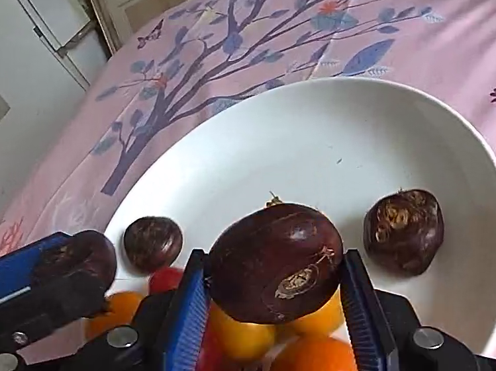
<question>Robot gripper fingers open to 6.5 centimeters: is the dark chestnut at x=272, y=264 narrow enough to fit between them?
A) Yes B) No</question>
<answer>A</answer>
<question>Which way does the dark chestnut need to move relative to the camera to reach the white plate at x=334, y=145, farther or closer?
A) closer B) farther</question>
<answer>B</answer>
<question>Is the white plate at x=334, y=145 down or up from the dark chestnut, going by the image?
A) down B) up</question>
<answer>B</answer>
